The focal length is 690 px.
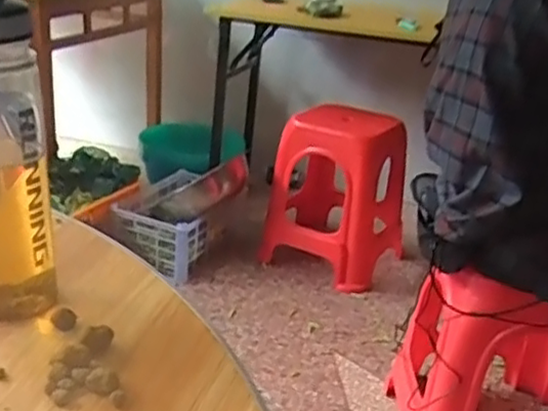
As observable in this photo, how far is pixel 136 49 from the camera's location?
250.3cm

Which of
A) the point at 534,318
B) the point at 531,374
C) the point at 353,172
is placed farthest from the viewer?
the point at 353,172

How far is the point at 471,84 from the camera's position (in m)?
1.16

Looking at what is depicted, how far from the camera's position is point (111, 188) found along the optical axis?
2074 mm

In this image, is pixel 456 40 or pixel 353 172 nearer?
pixel 456 40

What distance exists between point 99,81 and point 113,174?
58.5 centimetres

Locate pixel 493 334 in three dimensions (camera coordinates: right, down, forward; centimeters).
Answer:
(39.7, 23.4, 125.1)

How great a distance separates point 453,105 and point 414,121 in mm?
942

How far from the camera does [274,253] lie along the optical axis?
80.21 inches

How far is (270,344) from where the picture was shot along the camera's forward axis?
5.619 feet

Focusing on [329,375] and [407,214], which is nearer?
[329,375]

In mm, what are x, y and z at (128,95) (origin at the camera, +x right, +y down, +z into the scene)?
(-541, -405, 2590)

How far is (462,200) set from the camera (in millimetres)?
1149

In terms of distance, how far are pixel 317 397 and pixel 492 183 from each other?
2.299ft

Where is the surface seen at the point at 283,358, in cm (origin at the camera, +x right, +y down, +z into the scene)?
(2.3, 37.5, 167.6)

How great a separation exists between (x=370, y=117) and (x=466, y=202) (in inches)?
36.80

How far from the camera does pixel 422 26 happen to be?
195.3cm

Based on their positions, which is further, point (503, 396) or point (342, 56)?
point (342, 56)

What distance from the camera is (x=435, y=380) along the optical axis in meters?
1.29

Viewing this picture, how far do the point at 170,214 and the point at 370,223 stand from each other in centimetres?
60.2

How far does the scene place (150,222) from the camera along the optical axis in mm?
1904

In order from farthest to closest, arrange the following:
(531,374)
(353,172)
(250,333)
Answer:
(353,172), (250,333), (531,374)

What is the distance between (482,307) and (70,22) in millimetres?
1435
